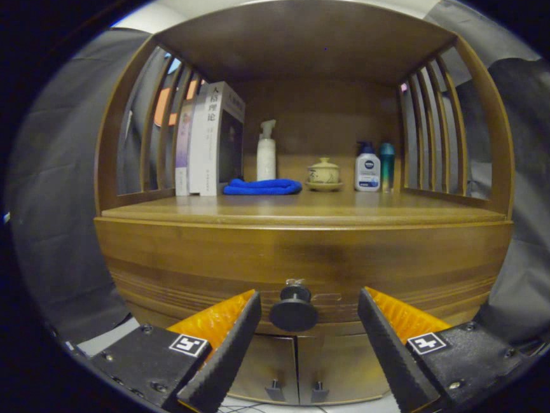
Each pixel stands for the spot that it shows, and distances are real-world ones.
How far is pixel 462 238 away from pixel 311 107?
19.27 inches

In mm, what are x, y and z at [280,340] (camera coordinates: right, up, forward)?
(-2, -167, 178)

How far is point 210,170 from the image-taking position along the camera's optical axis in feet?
1.21

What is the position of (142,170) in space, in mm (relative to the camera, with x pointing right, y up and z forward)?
(-236, 71, 297)

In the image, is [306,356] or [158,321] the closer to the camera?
[306,356]

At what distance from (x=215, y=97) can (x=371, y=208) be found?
371mm

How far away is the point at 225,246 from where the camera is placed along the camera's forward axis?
0.558 feet

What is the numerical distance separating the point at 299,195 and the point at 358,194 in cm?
12.4

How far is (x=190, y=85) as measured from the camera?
1.301ft

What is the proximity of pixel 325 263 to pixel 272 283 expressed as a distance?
5.1cm

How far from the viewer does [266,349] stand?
0.599 feet

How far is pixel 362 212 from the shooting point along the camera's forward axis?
0.590ft

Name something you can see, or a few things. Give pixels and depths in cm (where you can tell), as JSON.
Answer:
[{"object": "blue cloth", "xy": [263, 186], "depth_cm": 37.8}, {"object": "shut drawer", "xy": [304, 260], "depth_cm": 16.1}, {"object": "lidded cup", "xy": [323, 172], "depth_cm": 42.1}, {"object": "countertop", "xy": [304, 210]}]

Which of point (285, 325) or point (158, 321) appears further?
point (158, 321)

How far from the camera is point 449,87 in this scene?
189 millimetres

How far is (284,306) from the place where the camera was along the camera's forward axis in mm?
129

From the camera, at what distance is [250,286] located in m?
0.17

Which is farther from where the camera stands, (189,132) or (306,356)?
(189,132)
